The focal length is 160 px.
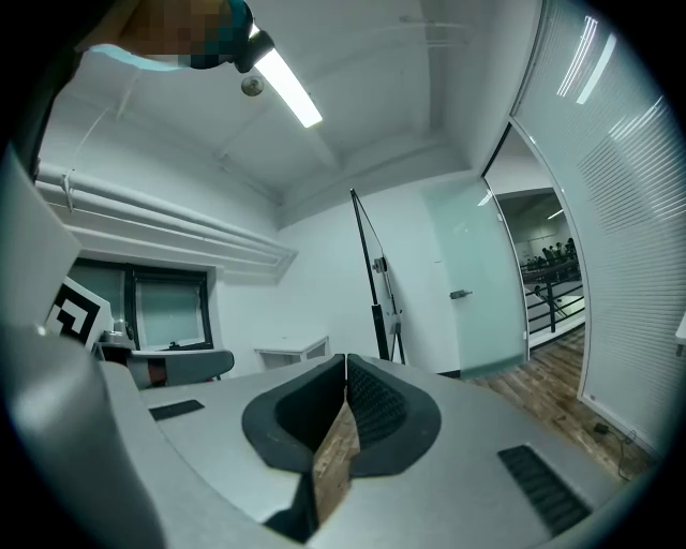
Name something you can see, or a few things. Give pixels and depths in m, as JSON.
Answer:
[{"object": "whiteboard", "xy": [375, 286], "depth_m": 0.701}]

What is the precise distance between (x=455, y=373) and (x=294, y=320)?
2.296 meters

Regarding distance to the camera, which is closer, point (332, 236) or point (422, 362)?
point (422, 362)

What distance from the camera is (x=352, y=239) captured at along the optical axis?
2.141 meters

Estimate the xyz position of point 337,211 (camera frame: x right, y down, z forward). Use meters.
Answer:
(-0.122, -0.917, 2.270)

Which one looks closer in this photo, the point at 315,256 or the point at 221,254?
the point at 221,254

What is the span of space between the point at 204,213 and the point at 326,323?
6.823 ft

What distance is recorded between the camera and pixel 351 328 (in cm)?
204.2

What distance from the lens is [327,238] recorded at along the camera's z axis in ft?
7.505

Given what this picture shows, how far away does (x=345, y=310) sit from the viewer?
6.861 ft

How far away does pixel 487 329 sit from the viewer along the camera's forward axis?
4.630ft

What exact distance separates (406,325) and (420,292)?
1.377ft

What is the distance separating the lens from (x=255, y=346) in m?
1.879

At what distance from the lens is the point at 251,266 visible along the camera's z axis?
211.0 centimetres

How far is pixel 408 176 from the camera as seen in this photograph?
2.007m

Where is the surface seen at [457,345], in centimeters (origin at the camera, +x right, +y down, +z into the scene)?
(126.5, 80.7, 153.6)

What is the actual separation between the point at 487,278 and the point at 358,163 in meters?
2.422

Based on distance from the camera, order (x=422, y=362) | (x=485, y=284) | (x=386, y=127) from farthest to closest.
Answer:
(x=386, y=127), (x=422, y=362), (x=485, y=284)
